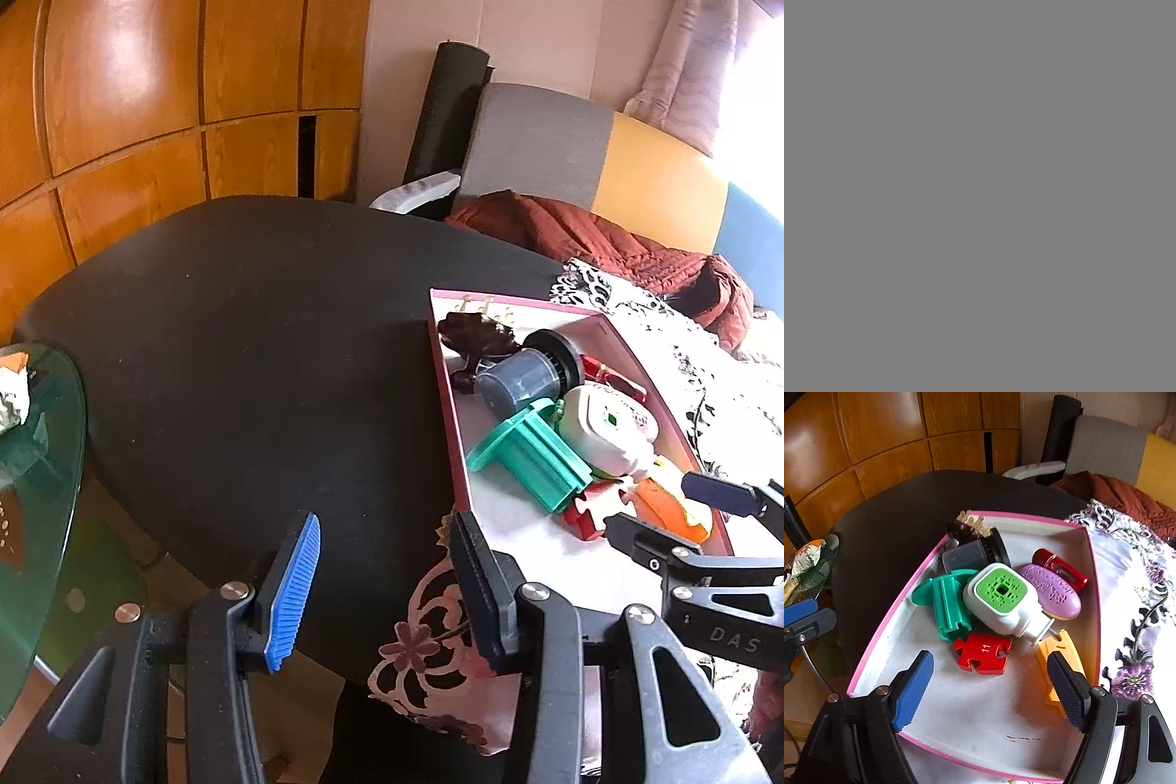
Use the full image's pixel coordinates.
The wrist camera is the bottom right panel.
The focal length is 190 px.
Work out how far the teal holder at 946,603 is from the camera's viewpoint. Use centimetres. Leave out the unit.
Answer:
15.3
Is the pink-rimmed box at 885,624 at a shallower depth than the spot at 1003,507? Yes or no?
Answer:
yes
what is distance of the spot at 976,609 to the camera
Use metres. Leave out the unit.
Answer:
0.147
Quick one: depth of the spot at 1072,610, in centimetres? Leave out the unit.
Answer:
15.1
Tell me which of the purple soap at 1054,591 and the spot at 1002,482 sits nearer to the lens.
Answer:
purple soap at 1054,591
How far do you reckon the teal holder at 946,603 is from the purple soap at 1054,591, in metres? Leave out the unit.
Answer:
0.097
